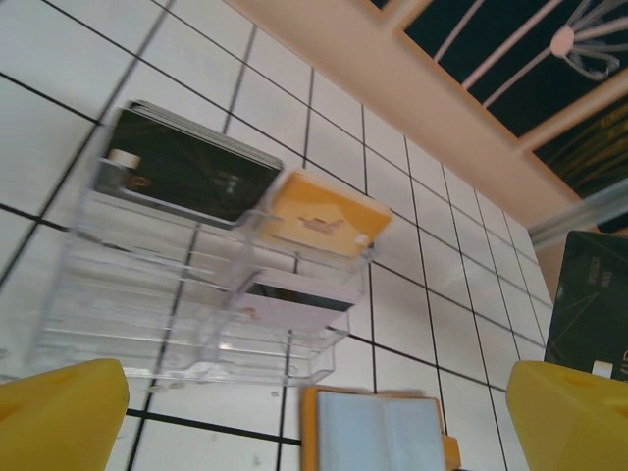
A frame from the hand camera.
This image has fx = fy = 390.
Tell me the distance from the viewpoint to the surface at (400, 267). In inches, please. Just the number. 18.8
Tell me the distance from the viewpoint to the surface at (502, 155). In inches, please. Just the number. 28.5
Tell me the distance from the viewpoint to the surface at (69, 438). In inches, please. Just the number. 2.9
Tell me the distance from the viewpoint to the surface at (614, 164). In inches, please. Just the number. 28.8
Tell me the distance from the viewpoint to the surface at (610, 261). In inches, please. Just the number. 7.8
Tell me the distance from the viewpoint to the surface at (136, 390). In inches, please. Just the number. 9.4
